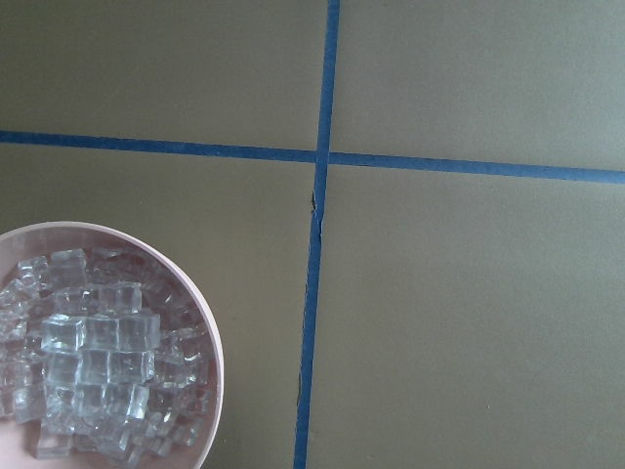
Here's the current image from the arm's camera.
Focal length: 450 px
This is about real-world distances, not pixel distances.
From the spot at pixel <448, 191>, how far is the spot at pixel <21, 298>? 339 mm.
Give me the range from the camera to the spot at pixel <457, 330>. 374 mm.
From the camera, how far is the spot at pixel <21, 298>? 329 mm.
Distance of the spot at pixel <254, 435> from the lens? 375 mm.
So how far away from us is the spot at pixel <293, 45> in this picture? 381 mm.
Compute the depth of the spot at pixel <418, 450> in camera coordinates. 372 mm.
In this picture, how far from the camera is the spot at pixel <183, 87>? 382 mm.
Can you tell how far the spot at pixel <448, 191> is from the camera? 376 mm.
